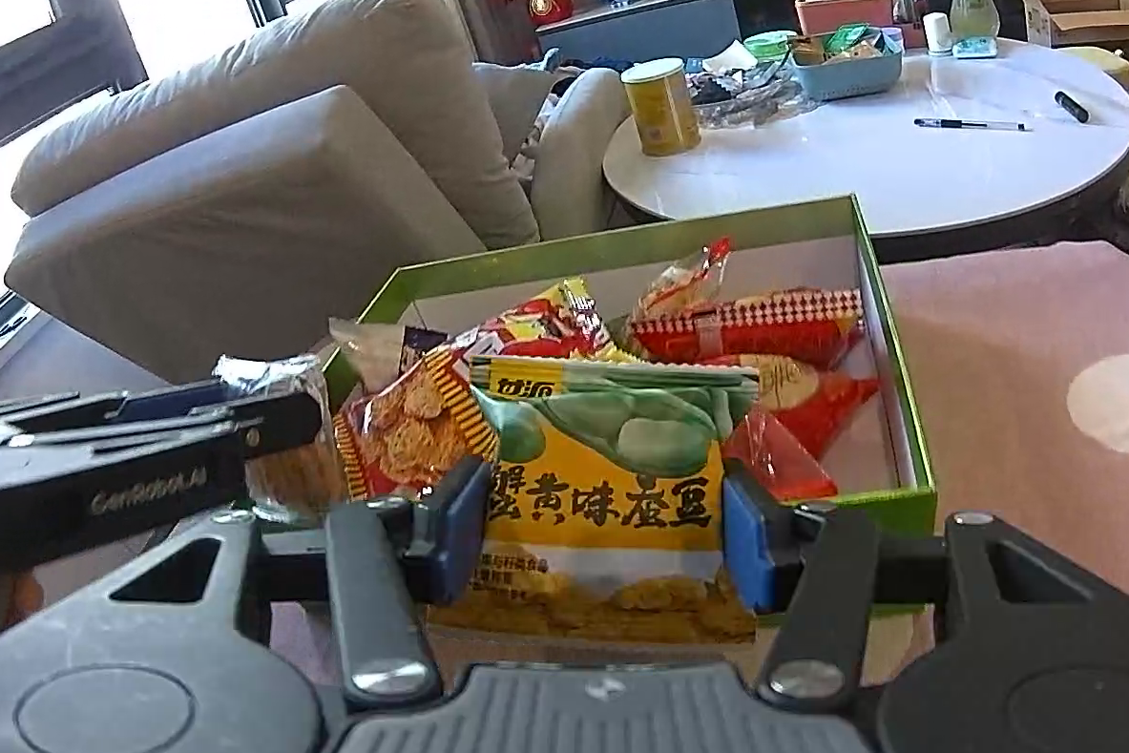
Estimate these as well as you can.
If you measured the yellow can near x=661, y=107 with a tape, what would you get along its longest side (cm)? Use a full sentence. Taking its longest dimension, the yellow can near x=661, y=107 measures about 12.8 cm.
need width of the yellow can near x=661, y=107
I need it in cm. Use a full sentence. The yellow can near x=661, y=107 is roughly 8.0 cm across.
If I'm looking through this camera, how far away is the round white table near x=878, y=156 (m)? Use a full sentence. The depth of the round white table near x=878, y=156 is 0.761 m.
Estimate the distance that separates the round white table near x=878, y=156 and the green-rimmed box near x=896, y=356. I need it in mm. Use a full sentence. The direct distance between the round white table near x=878, y=156 and the green-rimmed box near x=896, y=356 works out to 594 mm.
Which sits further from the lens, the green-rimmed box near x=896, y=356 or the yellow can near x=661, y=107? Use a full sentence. When the yellow can near x=661, y=107 and the green-rimmed box near x=896, y=356 are compared by camera distance, the farther is the yellow can.
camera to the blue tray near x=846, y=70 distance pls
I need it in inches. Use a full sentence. The estimated depth of the blue tray near x=846, y=70 from the camera is 36.0 in.
